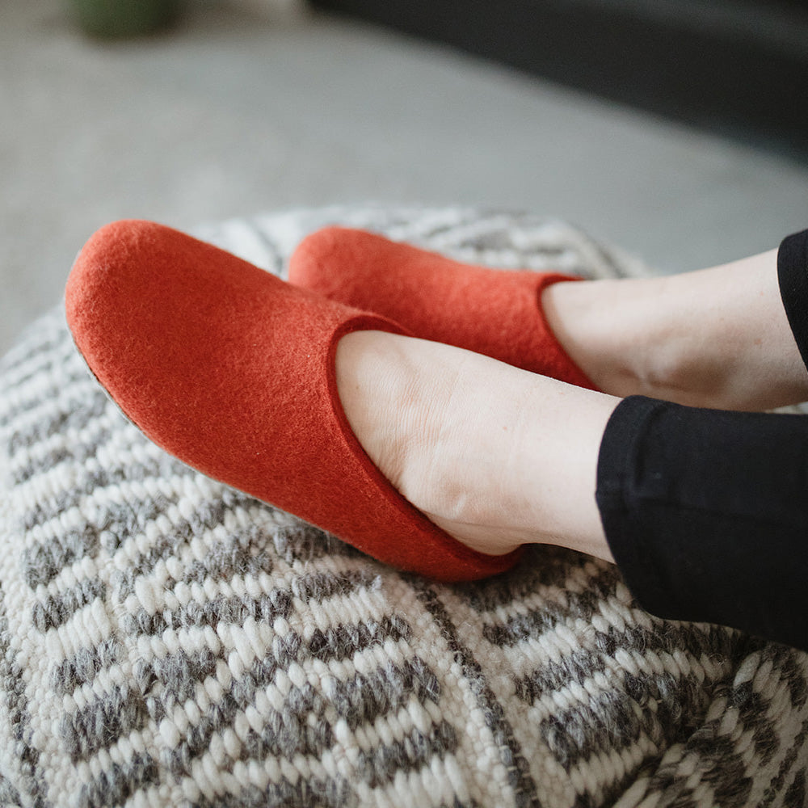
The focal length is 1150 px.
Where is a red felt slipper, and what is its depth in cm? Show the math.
Position in the image: (244, 386)
Edges: (86, 247), (480, 577)
Size in the image = sqrt((480 - 86)^2 + (577 - 247)^2) = 514 px
Actual size: about 23.5 cm
Depth = focal length * actual size / size in the image = 1150 * 23.5 / 514 = 52.6 cm
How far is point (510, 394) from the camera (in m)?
0.487
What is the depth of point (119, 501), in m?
0.535
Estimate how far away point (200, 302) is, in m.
0.542
